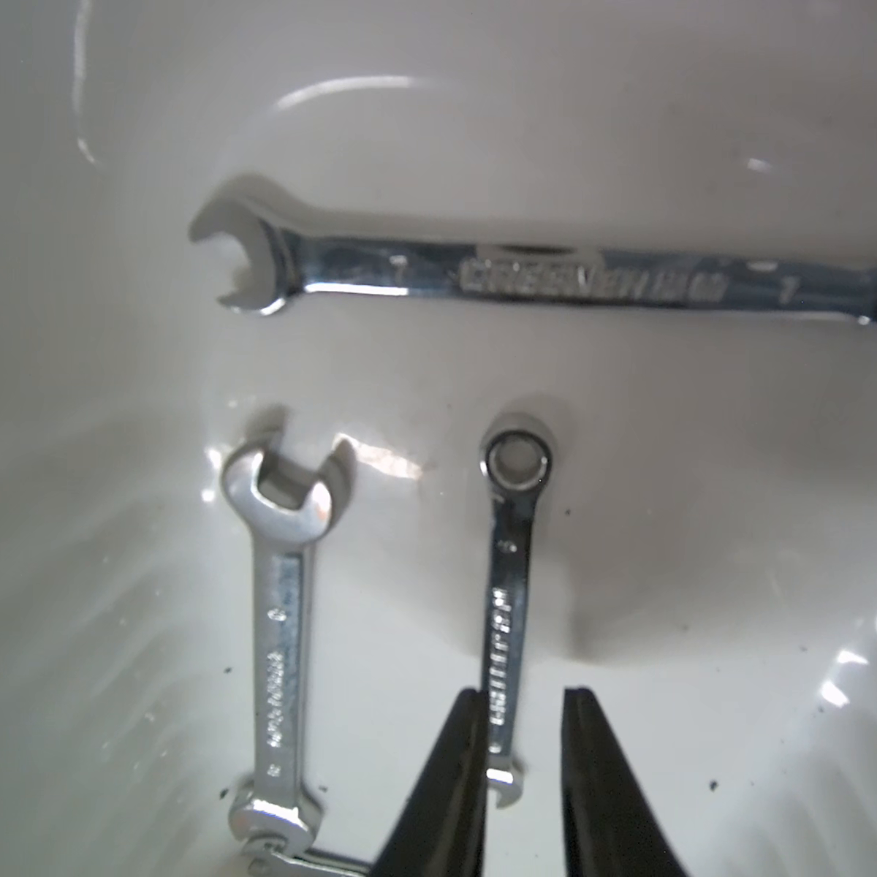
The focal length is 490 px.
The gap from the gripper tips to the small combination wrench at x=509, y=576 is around 25 mm.
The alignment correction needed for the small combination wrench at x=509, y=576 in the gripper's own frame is 1 mm to the left and 22 mm up.
